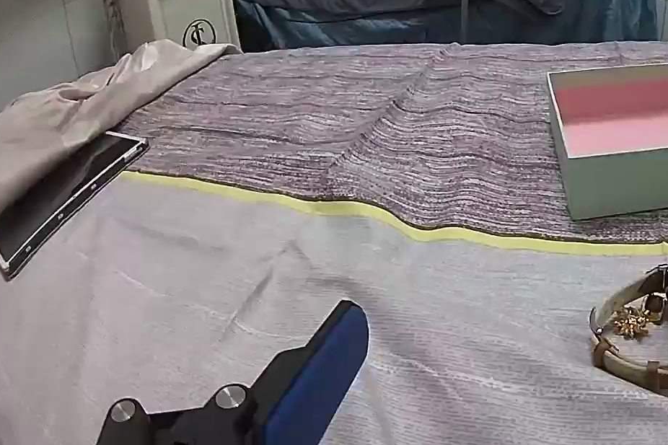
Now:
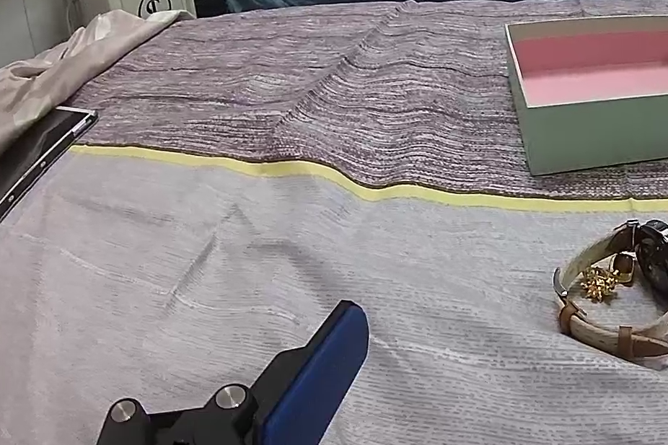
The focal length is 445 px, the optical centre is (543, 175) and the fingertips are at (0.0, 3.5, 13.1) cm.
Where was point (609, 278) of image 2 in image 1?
[641, 317]
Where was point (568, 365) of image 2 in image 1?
[600, 395]
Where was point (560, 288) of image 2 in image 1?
[596, 326]
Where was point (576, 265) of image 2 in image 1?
[610, 304]
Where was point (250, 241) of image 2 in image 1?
[307, 276]
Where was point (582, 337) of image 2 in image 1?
[614, 371]
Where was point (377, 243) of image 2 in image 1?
[428, 282]
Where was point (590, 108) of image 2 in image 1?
[627, 157]
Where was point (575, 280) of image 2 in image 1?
[609, 318]
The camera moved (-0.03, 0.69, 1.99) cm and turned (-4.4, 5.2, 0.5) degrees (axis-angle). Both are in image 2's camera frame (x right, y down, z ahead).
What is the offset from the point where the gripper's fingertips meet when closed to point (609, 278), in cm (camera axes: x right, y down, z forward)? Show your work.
In image 1: (641, 317)
Lens distortion: too large to triangulate
Estimated depth ≈ 20.2 cm
Right of the camera ≈ 3.1 cm
Down from the camera ≈ 4.8 cm
From the fingertips = (right, down, depth) − fingertips = (3.1, 4.8, 20.2) − (0.0, 3.5, 13.1) = (3.1, 1.3, 7.1) cm
If I closed now, would that point be between the fingertips? no
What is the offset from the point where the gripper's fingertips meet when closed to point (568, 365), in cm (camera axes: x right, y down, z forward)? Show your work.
In image 1: (600, 395)
Lens distortion: too large to triangulate
Estimated depth ≈ 15.7 cm
Right of the camera ≈ 0.9 cm
Down from the camera ≈ 7.2 cm
From the fingertips = (right, down, depth) − fingertips = (0.9, 7.2, 15.7) − (0.0, 3.5, 13.1) = (0.9, 3.7, 2.6) cm
If I closed now, would that point be between the fingertips? no
